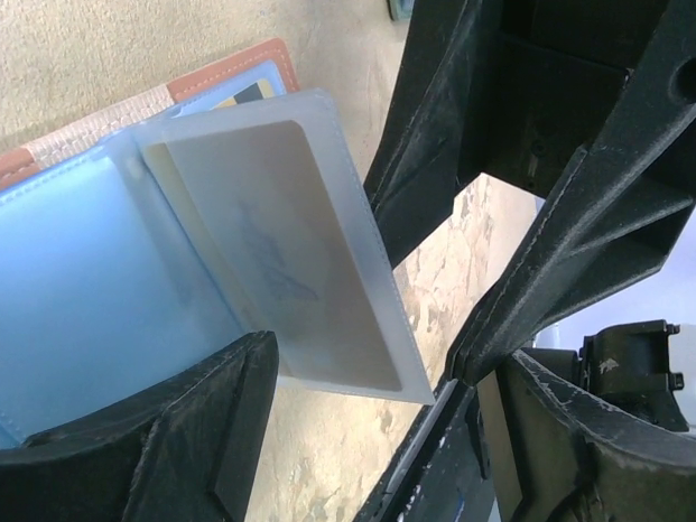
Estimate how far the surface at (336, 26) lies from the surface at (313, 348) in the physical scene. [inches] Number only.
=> 6.0
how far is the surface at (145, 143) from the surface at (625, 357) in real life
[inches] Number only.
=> 14.7
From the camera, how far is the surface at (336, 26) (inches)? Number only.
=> 8.8
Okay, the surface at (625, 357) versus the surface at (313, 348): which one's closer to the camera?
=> surface at (313, 348)
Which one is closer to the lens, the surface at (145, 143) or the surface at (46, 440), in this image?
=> surface at (46, 440)
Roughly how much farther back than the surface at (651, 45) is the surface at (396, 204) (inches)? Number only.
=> 1.5
